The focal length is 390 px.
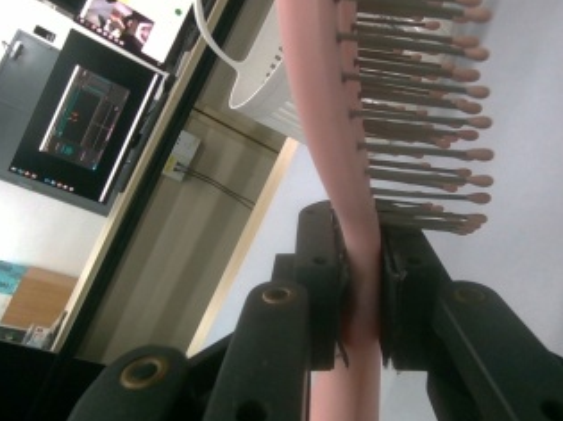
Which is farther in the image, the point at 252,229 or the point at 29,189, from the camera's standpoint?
the point at 29,189

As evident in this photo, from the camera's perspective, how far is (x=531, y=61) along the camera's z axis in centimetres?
19.3

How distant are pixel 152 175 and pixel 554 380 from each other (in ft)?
4.604

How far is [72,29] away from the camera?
5.008 ft

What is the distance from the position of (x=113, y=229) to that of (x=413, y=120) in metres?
1.397

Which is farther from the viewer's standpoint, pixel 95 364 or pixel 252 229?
pixel 95 364

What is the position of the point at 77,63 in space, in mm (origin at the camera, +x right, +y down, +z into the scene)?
(-779, -568, 1558)

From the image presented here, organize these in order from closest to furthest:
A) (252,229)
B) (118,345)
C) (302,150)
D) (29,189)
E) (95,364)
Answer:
(302,150), (252,229), (95,364), (118,345), (29,189)

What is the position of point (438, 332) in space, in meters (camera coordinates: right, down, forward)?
(0.029, 0.023, 0.070)

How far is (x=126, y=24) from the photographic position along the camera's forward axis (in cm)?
157.3

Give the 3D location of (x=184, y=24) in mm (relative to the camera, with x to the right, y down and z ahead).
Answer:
(-394, -773, 1637)

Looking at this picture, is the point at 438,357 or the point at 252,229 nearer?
the point at 438,357

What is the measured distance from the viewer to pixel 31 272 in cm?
388.4

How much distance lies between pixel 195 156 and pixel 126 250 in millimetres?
414

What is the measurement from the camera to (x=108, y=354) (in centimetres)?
146.0

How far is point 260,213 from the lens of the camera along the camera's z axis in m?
0.492

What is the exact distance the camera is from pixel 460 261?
186mm

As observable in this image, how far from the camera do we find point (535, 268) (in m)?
0.153

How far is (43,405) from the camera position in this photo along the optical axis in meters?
1.063

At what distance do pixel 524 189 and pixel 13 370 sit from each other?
1278mm

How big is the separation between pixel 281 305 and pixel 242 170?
1468 mm

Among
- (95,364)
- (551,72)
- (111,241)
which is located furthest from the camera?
(111,241)

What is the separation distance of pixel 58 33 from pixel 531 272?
15.074 ft
